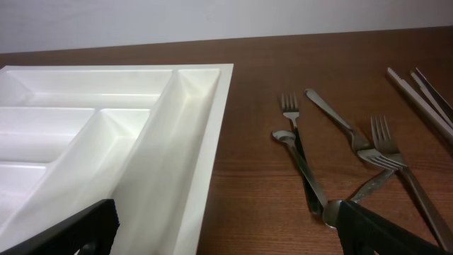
> what's the in-plane offset to the thin metal handle near (442, 234) from the tool tip's line
No need to be exact.
right 20 cm and down 10 cm
> Distance from the jaw tips to the fork near (290, 107) along the approach axis? No need to be exact.
26 cm
> Which way, and how far, should the hand shift sideways to be centered on the fork near (290, 107)? No need to be exact.
right 10 cm
> how far ahead along the gripper direction is the thin metal handle near (442, 234)
No need to be exact.
8 cm
